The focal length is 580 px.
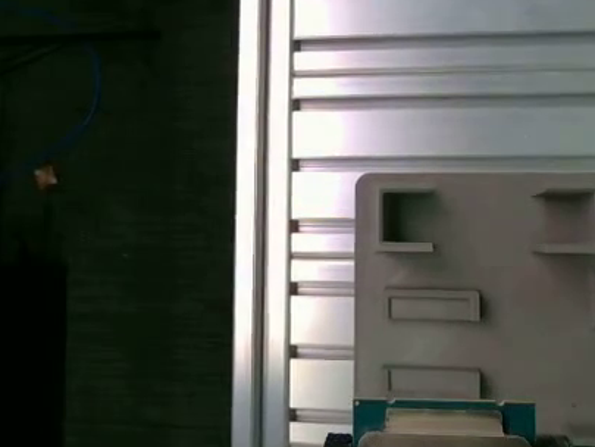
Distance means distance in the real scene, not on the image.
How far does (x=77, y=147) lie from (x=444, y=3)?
3.706 ft

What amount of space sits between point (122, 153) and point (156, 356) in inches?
17.68

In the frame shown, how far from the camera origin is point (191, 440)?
4.260 ft

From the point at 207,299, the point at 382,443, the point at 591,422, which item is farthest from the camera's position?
the point at 207,299

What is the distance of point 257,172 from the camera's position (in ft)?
1.30

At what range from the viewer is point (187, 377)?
1297mm

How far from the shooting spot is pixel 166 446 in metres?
1.31

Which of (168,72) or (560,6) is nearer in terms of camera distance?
(560,6)

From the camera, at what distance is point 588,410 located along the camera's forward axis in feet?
1.14

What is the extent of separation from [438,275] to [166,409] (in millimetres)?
1083

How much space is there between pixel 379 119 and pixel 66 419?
1231 millimetres

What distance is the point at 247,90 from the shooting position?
15.71 inches

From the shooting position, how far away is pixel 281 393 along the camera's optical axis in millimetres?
380

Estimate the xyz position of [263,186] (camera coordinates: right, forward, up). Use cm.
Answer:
(-2.2, 40.0, 2.6)

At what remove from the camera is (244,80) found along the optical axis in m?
0.40

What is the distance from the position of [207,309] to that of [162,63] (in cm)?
54.6

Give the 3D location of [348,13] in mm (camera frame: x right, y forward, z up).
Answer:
(35, 383, 142)

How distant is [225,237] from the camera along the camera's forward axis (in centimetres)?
127.2

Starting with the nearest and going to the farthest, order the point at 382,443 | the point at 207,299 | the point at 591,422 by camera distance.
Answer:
the point at 382,443 → the point at 591,422 → the point at 207,299

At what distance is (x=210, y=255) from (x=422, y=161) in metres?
0.95

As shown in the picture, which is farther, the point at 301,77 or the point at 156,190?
the point at 156,190

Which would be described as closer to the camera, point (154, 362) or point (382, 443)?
point (382, 443)

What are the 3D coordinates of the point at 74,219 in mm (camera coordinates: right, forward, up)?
(-494, 1339, 10)
